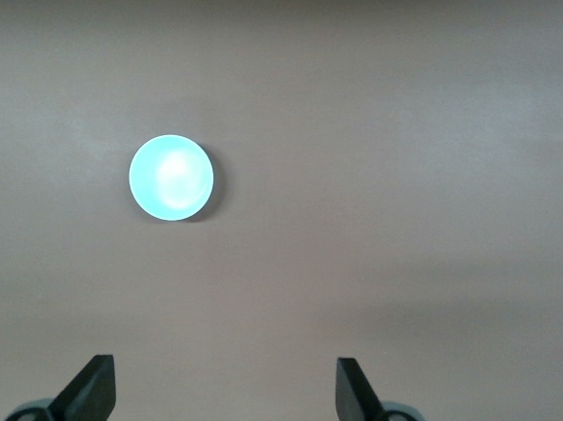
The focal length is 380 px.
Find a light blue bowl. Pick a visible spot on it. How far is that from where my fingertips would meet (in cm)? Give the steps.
Where the fingertips would meet: at (228, 366), depth ≈ 16.4 cm
Light blue bowl: at (171, 176), depth ≈ 56.3 cm
Ahead = object depth − fingertip depth = 56.3 − 16.4 = 39.9 cm
Right of the fingertips ≈ -11.1 cm
Down from the fingertips ≈ -13.8 cm
Total distance = √(ahead² + right² + down²) = √(39.9² + (-11.1)² + (-13.8)²) = 43.7 cm
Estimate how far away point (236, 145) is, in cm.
56.2
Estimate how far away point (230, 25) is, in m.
0.543
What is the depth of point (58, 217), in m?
0.588
